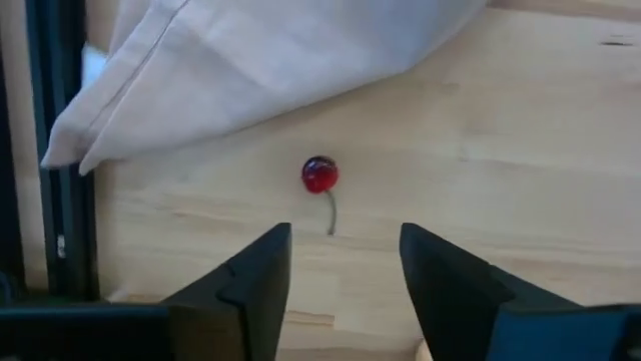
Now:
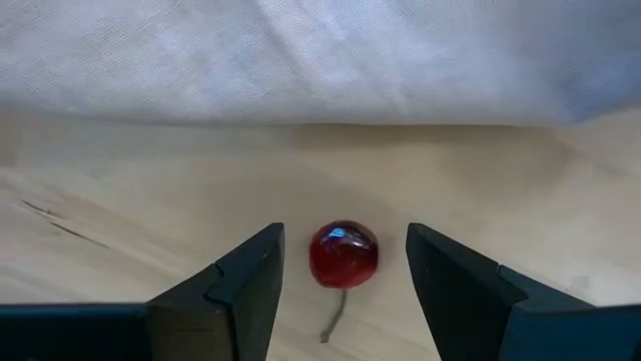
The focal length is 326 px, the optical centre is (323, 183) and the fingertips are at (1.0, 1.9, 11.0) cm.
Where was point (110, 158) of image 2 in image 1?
[192, 167]
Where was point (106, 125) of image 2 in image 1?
[184, 150]
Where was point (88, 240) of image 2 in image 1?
[197, 217]
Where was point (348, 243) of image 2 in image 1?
[320, 166]
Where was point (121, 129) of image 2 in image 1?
[192, 150]
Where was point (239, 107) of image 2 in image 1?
[241, 117]
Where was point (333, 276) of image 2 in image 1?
[317, 185]
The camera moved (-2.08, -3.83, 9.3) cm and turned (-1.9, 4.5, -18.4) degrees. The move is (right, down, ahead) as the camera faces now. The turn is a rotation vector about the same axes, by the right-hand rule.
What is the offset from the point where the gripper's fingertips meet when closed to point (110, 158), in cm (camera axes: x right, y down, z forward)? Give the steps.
Match in image 1: (192, 167)
Lens distortion: small
With the camera's turn undone = (192, 167) rotated by (1.9, -4.5, 18.4) degrees = (175, 109)
Parallax in x = 175 − 110 = 65 px
Pixels from centre = 175 − 323 = -148 px
Depth = (focal length × move right − pixels from centre × move ahead) ÷ parallax = (326 × (-2.08) − (-148) × 9.3) ÷ 65 = (-678.08 − (-1376.4)) ÷ 65 = 698.32 ÷ 65 = 10.7 cm
Right of the camera = (x − centre x) × depth ÷ focal length = (110 − 323) × 10.7 ÷ 326 = -7.0 cm
Down from the camera = (y − centre y) × depth ÷ focal length = (158 − 183) × 10.7 ÷ 326 = -0.8 cm
Offset = (right, down, depth) − fingertips = (-7.0, -0.8, 10.7) − (1.0, 1.9, 11.0) = (-8.0, -2.7, -0.3) cm
Is that point where the fingertips would close? no
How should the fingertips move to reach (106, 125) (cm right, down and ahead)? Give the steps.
Match in image 1: (184, 150)
Lens distortion: small
With the camera's turn undone = (184, 150) rotated by (1.9, -4.5, 18.4) degrees = (172, 90)
Parallax in x = 172 − 106 = 66 px
Pixels from centre = 172 − 323 = -151 px
Depth = (focal length × move right − pixels from centre × move ahead) ÷ parallax = (326 × (-2.08) − (-151) × 9.3) ÷ 66 = (-678.08 − (-1404.3)) ÷ 66 = 726.22 ÷ 66 = 11.0 cm
Right of the camera = (x − centre x) × depth ÷ focal length = (106 − 323) × 11.0 ÷ 326 = -7.3 cm
Down from the camera = (y − centre y) × depth ÷ focal length = (125 − 183) × 11.0 ÷ 326 = -2.0 cm
Offset = (right, down, depth) − fingertips = (-7.3, -2.0, 11.0) − (1.0, 1.9, 11.0) = (-8.3, -3.9, 0.0) cm
Is that point where the fingertips would close? no
